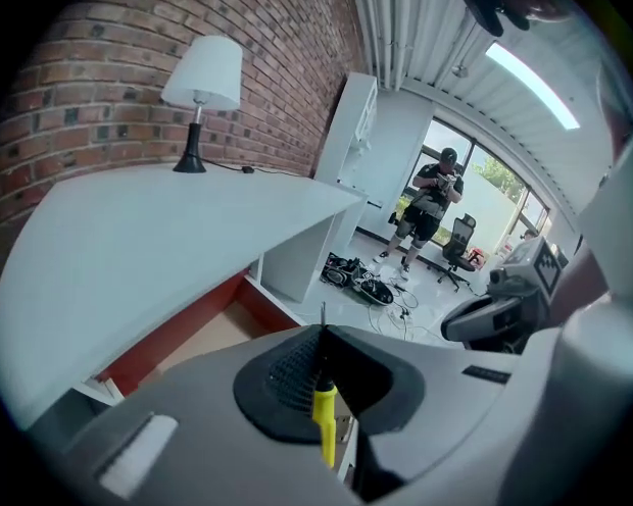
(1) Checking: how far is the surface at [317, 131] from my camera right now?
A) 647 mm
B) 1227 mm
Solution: B)
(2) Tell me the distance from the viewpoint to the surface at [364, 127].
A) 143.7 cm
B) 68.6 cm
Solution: A)
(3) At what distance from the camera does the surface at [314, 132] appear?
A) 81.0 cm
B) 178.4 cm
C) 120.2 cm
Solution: C)
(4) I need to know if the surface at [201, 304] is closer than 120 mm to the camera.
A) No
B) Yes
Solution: A)
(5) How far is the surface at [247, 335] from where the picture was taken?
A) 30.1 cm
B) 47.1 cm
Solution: A)
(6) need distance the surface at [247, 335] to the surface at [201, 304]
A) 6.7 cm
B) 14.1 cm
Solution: B)
